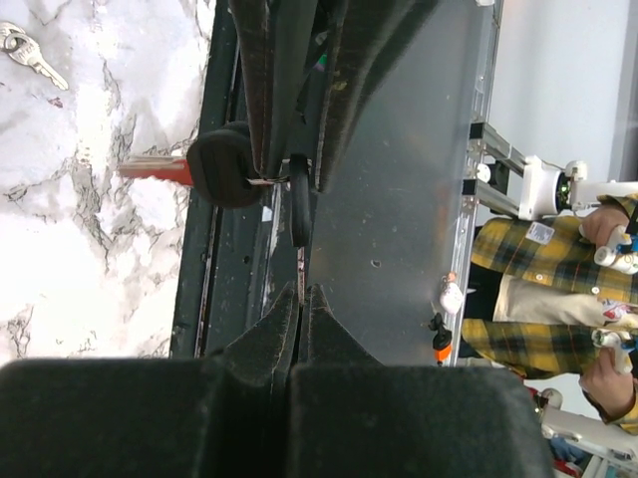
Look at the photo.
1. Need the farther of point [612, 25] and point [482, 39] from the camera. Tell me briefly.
That would be point [612, 25].
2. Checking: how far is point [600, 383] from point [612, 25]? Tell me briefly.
Straight line: 78.1 inches.
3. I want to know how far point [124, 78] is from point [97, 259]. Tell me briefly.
Estimated: 5.6 inches.
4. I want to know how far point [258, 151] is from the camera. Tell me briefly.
4.2 inches.
